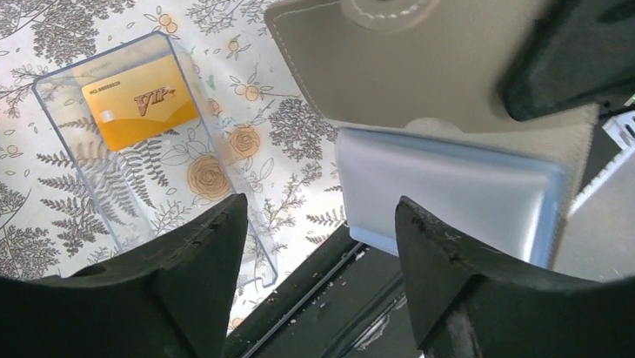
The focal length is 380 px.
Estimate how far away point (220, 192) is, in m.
0.328
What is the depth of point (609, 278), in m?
0.386
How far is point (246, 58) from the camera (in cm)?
31.8
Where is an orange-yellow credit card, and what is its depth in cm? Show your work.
Position in the image: (139, 99)
Edges: (96, 120), (184, 83)
Apparent span = sqrt((184 - 96)^2 + (120 - 83)^2) = 95 px
True span ≈ 7.6 cm
Distance = focal length * true span / apparent span = 380 * 7.6 / 95 = 30.4 cm
